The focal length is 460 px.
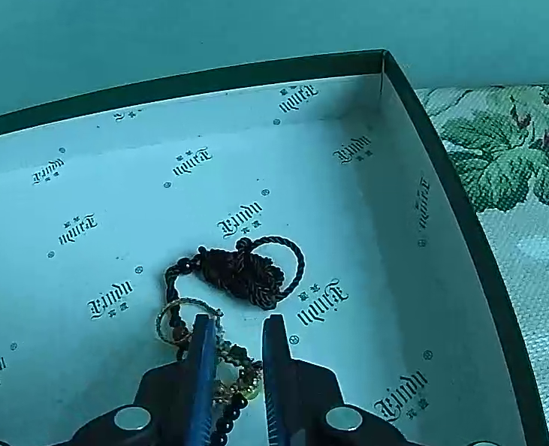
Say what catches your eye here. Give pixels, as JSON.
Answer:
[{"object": "black-beaded necklace", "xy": [232, 272]}]

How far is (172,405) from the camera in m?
0.085

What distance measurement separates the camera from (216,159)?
203 mm

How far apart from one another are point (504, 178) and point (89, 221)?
0.181 metres

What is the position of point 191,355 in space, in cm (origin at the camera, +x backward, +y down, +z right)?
(-10.1, 3.0, -1.8)

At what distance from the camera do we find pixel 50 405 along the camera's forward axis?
13.8cm

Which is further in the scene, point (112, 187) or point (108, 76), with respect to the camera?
point (108, 76)

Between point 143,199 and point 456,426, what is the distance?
15.1 cm

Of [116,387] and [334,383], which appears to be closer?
[334,383]

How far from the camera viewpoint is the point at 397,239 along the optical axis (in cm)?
16.8

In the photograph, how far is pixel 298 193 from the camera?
0.613 feet

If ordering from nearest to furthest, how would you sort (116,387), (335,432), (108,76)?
(335,432) < (116,387) < (108,76)

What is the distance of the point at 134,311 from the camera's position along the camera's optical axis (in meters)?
0.160

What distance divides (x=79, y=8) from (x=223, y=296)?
17.8cm

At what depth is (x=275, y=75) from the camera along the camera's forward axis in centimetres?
19.4

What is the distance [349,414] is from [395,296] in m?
0.079

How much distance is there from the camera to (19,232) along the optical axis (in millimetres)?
190

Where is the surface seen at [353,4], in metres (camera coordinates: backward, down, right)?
(-0.231, -0.118, 0.045)
